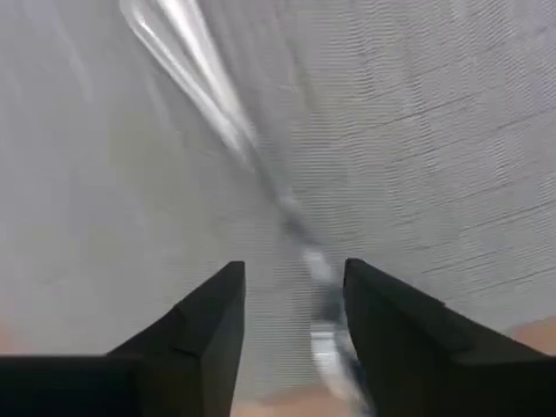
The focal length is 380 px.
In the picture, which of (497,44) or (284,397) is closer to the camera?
(497,44)

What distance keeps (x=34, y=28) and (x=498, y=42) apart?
0.477 ft

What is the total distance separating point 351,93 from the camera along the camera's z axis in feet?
0.402

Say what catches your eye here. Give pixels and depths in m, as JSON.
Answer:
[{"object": "blurred utensil", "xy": [233, 129], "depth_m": 0.125}]

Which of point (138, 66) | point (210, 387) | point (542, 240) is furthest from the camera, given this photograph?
point (542, 240)

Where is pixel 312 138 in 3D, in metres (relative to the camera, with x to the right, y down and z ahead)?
(0.011, -0.023, 0.126)

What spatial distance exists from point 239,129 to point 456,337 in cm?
8.8

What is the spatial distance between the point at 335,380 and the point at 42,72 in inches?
6.07

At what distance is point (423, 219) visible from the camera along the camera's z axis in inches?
5.30

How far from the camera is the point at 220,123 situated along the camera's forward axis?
0.406 feet

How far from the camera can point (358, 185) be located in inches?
5.15

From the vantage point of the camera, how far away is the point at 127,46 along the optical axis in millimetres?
116

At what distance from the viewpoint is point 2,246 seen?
13.3 cm

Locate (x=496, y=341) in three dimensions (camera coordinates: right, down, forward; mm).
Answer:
(36, 22, 63)

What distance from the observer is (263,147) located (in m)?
0.127

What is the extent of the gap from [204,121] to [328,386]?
11.4 centimetres

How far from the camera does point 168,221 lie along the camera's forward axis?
132 mm

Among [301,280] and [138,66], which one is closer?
[138,66]
